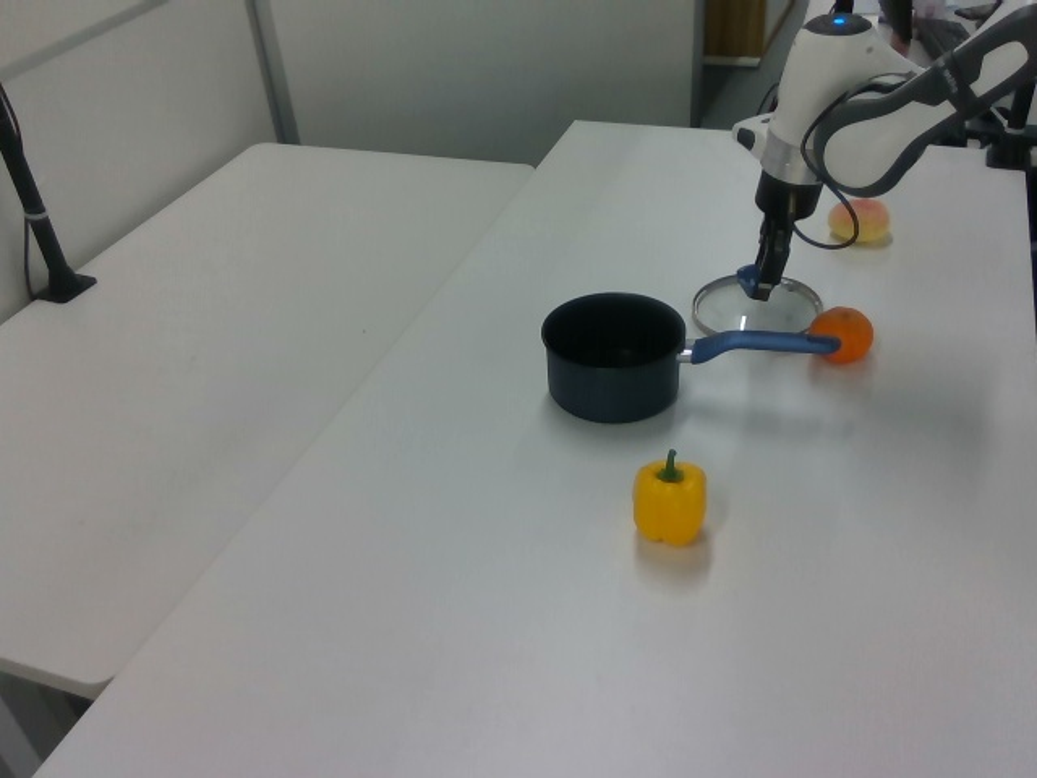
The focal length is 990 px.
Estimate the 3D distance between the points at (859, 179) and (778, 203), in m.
0.18
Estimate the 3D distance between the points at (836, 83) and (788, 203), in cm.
15.9
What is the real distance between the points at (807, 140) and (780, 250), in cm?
13.8
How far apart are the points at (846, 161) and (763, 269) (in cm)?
23.3
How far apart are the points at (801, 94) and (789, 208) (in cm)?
14.6
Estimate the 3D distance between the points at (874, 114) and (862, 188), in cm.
7.7
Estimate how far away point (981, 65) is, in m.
0.91
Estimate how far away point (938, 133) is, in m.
0.96
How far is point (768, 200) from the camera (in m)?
1.19
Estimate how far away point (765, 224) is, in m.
1.23
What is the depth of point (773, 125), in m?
1.14
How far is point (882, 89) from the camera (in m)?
1.02
